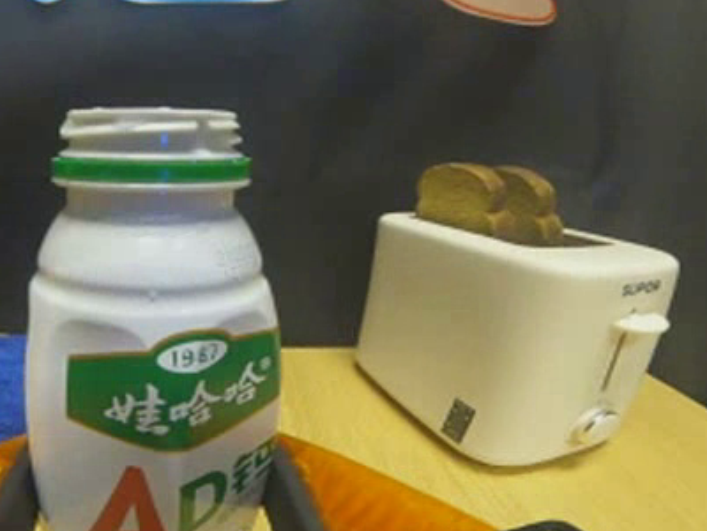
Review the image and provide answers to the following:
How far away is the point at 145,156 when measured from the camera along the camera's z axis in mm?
91

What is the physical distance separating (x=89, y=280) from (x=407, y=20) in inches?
16.56

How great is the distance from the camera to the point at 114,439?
0.09 metres

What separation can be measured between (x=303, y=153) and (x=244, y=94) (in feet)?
0.23

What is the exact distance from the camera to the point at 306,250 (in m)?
0.45

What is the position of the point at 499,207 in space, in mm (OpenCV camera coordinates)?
(104, -41, 346)

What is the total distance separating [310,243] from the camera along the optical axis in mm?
451

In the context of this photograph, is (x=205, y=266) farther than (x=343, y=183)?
No

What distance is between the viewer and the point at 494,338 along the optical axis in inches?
11.53

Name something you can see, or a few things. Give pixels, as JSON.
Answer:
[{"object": "upright water bottle", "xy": [151, 365]}]

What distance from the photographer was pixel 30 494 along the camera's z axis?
0.10 meters

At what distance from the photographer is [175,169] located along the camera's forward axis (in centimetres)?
9.3

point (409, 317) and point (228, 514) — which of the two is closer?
point (228, 514)

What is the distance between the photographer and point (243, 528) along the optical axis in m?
0.13

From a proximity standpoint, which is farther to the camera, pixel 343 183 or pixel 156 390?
pixel 343 183

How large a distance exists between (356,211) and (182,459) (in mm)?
366

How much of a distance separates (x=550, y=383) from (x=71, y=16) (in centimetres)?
44.2

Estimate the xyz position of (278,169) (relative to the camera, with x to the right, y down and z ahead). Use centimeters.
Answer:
(-5.8, -8.7, 42.2)
